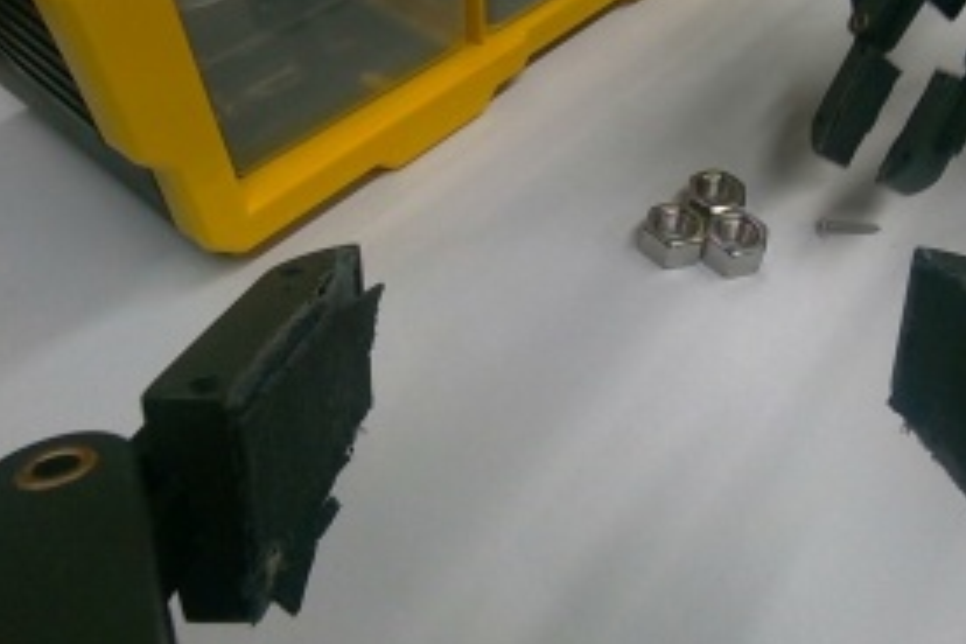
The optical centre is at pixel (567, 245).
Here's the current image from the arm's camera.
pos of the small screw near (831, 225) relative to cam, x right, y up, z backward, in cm (9.7, 0.7, -28.1)
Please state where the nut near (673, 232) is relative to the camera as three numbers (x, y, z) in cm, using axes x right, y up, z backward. (3.7, 0.5, -26.2)
